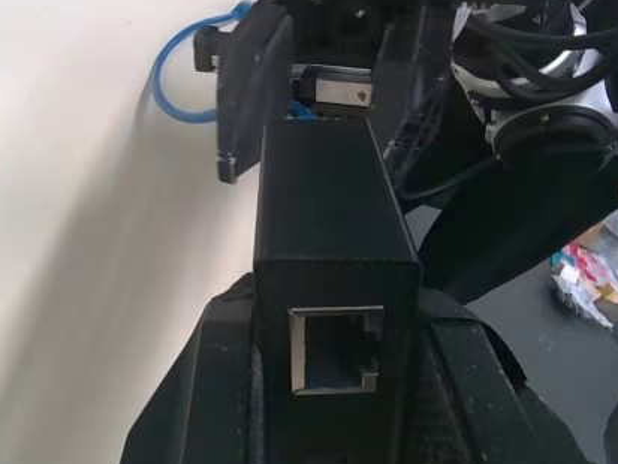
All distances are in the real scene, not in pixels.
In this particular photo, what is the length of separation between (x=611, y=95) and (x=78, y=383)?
0.281 metres

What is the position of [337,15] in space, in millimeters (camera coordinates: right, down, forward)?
(9, -67, 184)

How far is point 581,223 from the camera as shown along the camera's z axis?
2.995 feet

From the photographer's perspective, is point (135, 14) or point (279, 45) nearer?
point (279, 45)

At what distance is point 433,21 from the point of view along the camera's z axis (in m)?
0.175

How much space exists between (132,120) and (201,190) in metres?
0.055

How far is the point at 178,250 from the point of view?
26.5 cm

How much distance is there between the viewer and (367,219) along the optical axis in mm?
80

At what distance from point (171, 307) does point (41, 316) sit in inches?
2.07

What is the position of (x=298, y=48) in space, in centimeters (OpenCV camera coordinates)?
(-0.4, -5.9, 19.1)

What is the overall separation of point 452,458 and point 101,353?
172 mm

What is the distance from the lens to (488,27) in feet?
0.893

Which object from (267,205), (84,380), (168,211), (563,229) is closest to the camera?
(267,205)

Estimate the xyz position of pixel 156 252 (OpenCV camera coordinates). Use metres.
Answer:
(-0.067, 0.009, 0.257)

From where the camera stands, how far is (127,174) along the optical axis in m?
0.280

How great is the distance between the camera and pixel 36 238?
228 mm

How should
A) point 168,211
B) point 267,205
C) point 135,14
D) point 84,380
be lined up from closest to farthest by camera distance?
point 267,205
point 84,380
point 168,211
point 135,14

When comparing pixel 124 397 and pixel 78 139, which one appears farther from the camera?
pixel 78 139

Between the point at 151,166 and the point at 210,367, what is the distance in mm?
240

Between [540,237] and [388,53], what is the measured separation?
32.08 inches

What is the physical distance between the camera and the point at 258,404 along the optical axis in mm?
69

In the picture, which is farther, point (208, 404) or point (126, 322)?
point (126, 322)

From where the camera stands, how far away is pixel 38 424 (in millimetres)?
179
